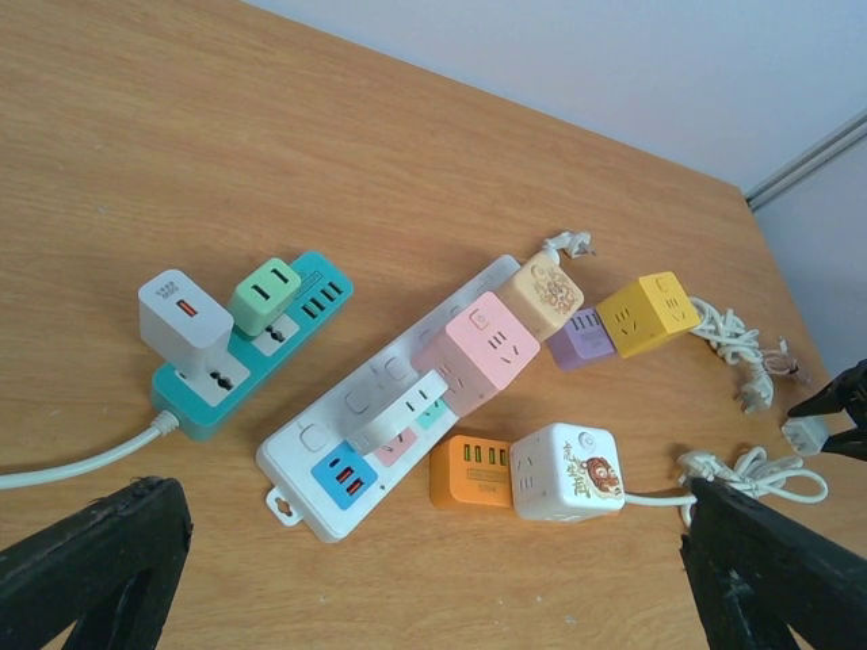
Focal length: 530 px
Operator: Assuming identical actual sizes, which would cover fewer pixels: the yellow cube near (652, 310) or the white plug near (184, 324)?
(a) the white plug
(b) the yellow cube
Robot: (b) the yellow cube
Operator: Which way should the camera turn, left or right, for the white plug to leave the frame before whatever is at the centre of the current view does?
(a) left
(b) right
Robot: (b) right
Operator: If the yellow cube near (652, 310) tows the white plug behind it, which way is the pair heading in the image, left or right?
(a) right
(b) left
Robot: (a) right
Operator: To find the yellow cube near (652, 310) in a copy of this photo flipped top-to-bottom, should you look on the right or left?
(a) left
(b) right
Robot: (b) right
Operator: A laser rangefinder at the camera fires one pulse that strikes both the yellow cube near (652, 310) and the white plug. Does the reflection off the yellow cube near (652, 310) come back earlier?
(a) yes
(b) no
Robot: (b) no
